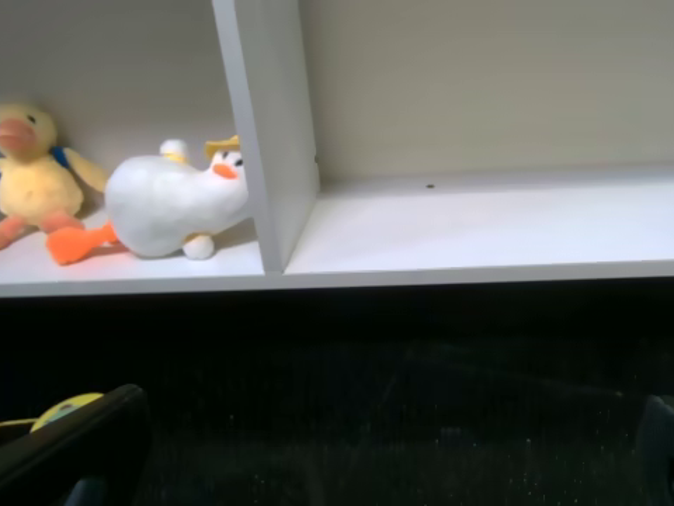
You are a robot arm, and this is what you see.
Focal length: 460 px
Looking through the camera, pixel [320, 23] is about 42.0 cm away.
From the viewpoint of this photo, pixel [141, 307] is 47.1 cm away.
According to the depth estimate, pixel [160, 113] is 46.0 cm from the camera.
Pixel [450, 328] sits 38.3 cm from the camera.
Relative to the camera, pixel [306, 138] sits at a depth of 42.4 cm.
